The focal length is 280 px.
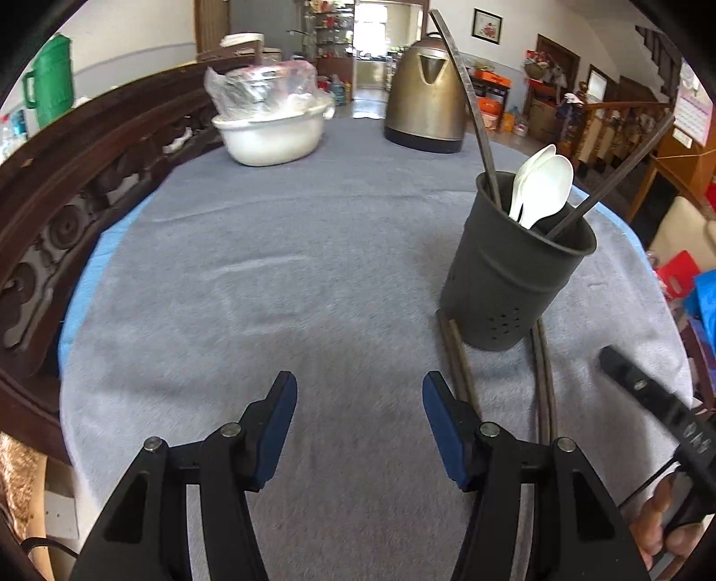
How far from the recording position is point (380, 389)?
0.164 m

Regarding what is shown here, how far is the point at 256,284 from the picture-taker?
0.698ft

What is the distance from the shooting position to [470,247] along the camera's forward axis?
14.3 centimetres

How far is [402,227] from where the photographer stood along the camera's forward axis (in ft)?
0.878

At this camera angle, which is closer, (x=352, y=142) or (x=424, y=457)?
(x=424, y=457)

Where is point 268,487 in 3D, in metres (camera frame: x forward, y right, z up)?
(0.124, -0.050, -0.102)

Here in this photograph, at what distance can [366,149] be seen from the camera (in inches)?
15.88

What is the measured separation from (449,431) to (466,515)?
0.091 metres

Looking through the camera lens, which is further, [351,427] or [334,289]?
[334,289]

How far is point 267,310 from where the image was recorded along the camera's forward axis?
7.79 inches

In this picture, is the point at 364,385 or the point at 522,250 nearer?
the point at 522,250

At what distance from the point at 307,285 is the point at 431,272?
0.105m

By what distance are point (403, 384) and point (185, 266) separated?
21.9 centimetres

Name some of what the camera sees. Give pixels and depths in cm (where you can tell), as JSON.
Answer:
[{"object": "brass-coloured kettle", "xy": [425, 98], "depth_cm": 34.5}, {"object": "dark grey utensil holder", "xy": [515, 277], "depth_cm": 13.1}, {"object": "green jug", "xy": [49, 85]}, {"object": "white basin", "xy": [273, 134], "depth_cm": 31.0}]

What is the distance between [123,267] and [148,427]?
19.3 centimetres

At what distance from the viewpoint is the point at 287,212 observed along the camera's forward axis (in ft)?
0.907

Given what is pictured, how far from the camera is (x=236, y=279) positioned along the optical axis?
0.216m

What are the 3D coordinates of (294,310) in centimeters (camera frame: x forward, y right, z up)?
(19.9, -4.6, -0.3)
